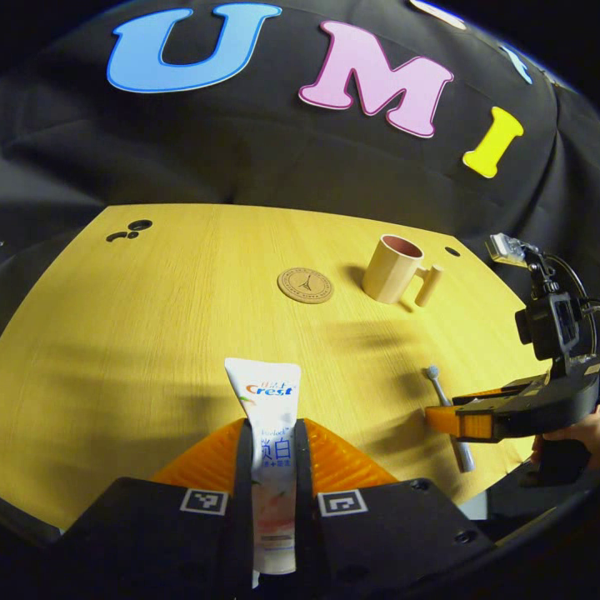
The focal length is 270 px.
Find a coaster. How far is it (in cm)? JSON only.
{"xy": [305, 284], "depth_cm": 42.9}
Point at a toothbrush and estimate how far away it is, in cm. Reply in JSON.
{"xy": [467, 467], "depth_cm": 19.9}
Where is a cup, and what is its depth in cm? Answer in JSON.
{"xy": [394, 267], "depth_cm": 38.8}
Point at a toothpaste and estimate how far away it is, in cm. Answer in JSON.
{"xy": [264, 382], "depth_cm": 14.4}
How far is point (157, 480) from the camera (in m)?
0.07
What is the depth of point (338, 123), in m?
0.43
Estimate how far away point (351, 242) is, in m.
0.58
